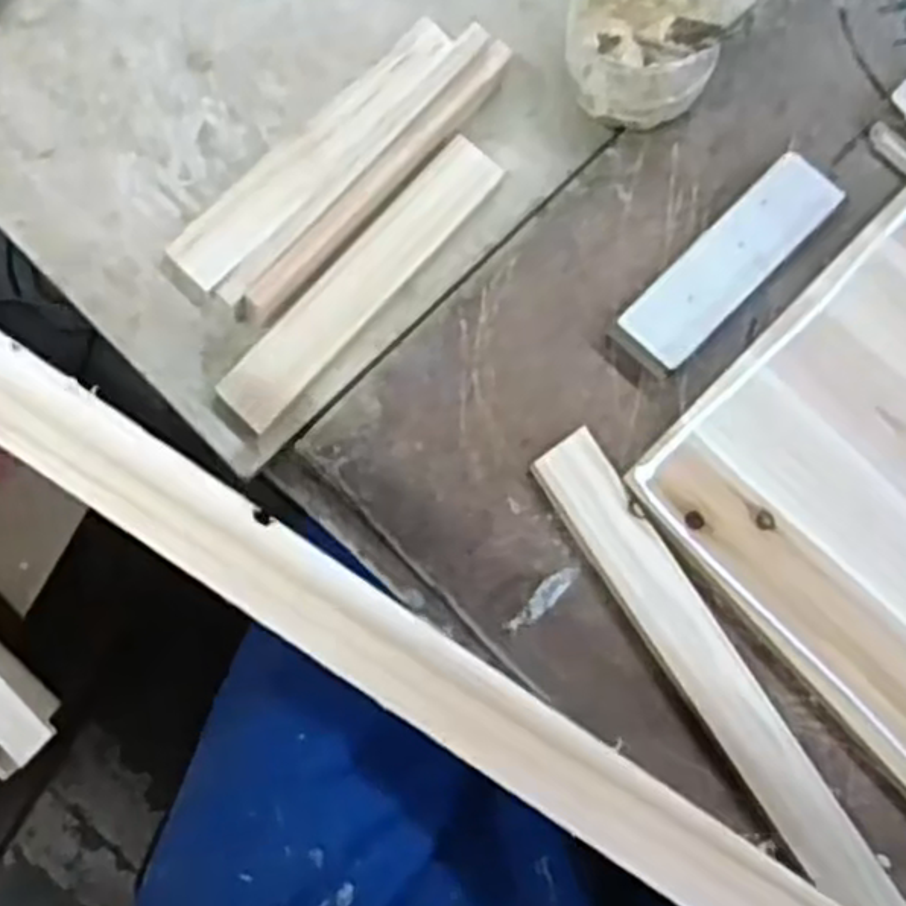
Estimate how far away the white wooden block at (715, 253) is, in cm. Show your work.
Endpoints: (633, 358), (820, 171)
Real span ≈ 11.4 cm
Span in the image = √((820 − 633)² + (358 − 171)²) = 264 px
Focal length ≈ 1030 px
Depth = focal length × real span ÷ span in the image = 1030 × 11.4 ÷ 264 = 44.5 cm
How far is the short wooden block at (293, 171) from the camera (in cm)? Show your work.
Endpoints: (182, 275), (441, 30)
Real span ≈ 15.4 cm
Span in the image = √((441 − 182)² + (275 − 30)²) = 357 px
Depth = focal length × real span ÷ span in the image = 1030 × 15.4 ÷ 357 = 44.4 cm
